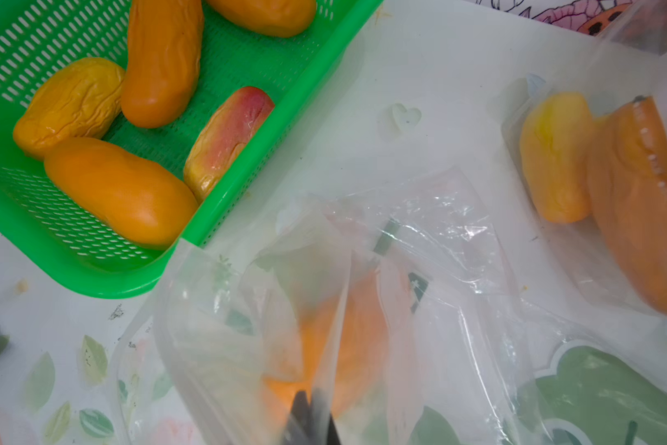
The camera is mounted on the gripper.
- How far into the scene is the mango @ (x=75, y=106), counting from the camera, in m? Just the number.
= 0.258
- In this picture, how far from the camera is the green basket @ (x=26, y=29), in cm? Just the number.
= 24.6
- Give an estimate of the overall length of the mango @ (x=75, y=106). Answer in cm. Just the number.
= 11.0
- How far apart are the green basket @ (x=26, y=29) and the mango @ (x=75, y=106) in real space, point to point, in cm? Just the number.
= 6.8
